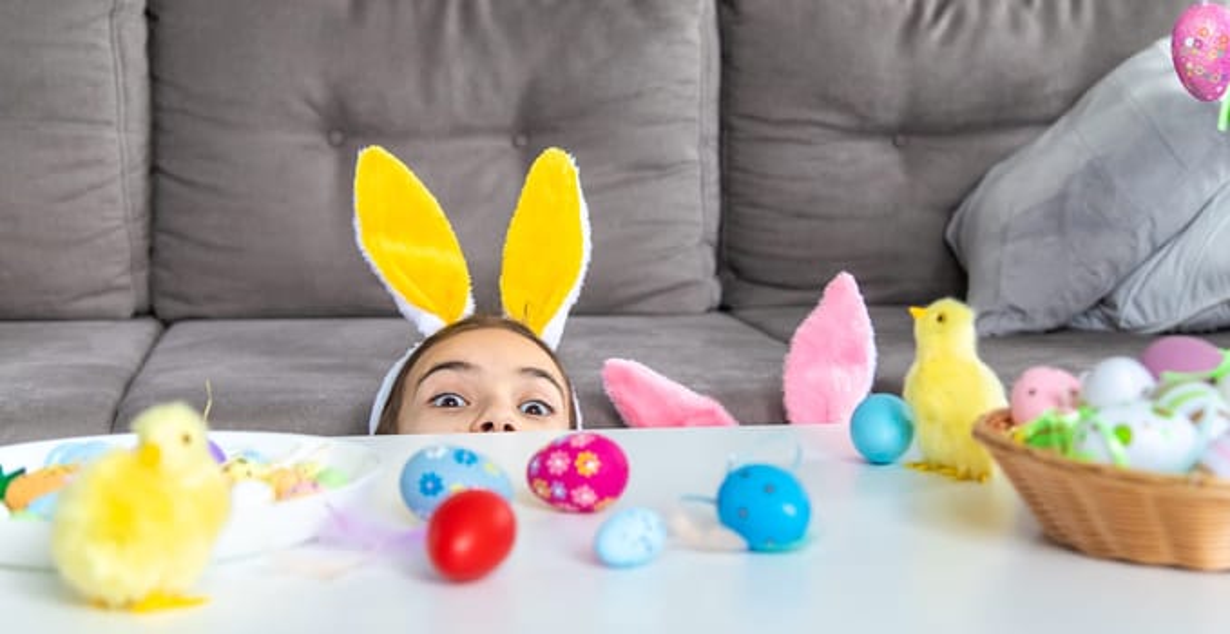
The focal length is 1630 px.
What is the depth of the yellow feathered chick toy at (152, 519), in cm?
73.0
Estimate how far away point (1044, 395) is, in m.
0.891
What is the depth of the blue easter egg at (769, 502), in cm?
85.7
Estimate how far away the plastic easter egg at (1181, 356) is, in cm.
89.6
